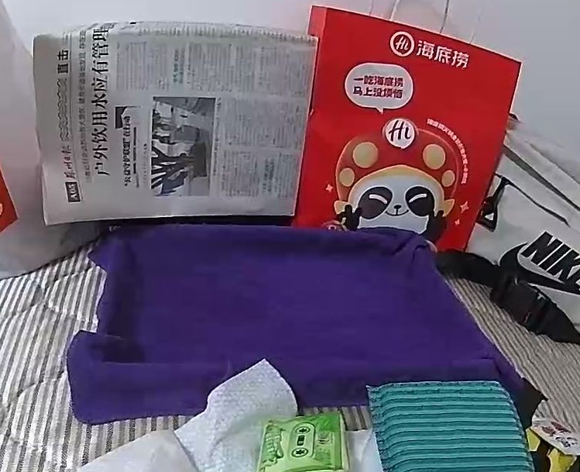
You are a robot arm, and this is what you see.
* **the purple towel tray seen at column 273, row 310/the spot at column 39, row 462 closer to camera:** spot at column 39, row 462
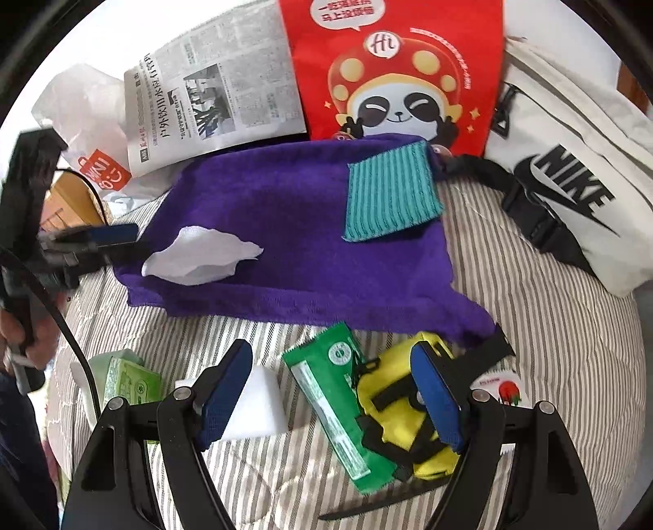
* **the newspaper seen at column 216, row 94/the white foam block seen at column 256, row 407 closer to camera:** white foam block
